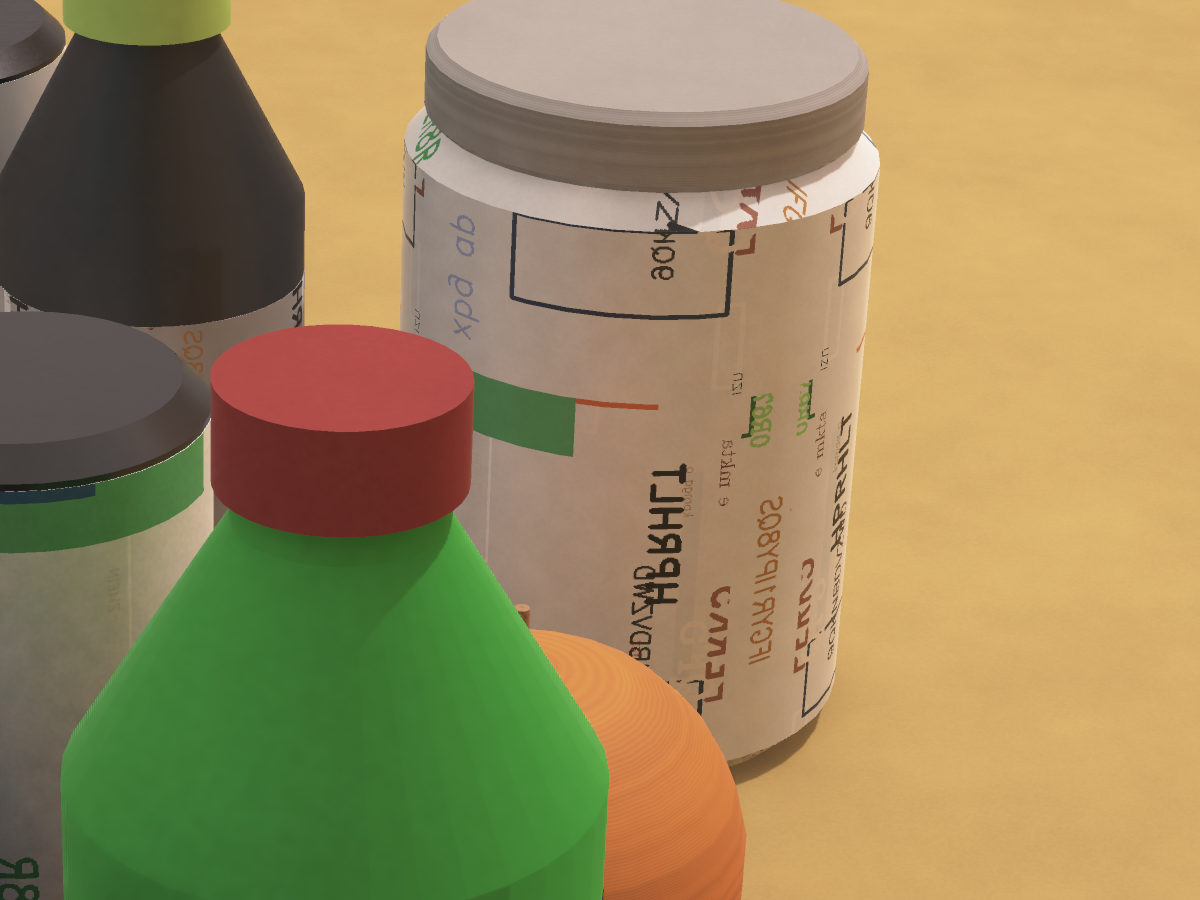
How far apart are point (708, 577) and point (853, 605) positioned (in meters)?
0.10

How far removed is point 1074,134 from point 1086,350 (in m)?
0.16

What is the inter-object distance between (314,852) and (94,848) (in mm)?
29

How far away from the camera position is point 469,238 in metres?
0.58

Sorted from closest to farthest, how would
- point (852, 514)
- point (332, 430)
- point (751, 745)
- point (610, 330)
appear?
1. point (332, 430)
2. point (610, 330)
3. point (751, 745)
4. point (852, 514)

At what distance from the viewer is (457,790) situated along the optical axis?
0.37 m

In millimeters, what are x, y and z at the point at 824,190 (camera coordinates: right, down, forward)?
(40, -46, 580)

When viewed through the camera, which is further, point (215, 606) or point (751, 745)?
point (751, 745)

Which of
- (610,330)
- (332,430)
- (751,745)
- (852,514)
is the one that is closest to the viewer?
(332,430)

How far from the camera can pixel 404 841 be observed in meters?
0.36

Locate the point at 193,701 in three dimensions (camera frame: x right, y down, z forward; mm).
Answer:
(-46, 29, 370)

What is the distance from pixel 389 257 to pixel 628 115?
0.30 meters

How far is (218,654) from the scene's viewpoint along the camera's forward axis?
0.37 meters

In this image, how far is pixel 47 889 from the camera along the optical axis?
45.5 cm

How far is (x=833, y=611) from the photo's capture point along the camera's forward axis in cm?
62.9

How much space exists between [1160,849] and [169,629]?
28.1 centimetres

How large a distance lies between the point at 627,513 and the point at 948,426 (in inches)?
7.95

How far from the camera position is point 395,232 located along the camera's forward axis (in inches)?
34.21

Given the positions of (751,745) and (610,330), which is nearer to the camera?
(610,330)

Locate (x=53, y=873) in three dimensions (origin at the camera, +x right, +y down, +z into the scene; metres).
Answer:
(-0.076, 0.059, 0.454)

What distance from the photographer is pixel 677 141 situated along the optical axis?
561mm

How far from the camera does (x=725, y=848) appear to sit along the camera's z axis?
513mm
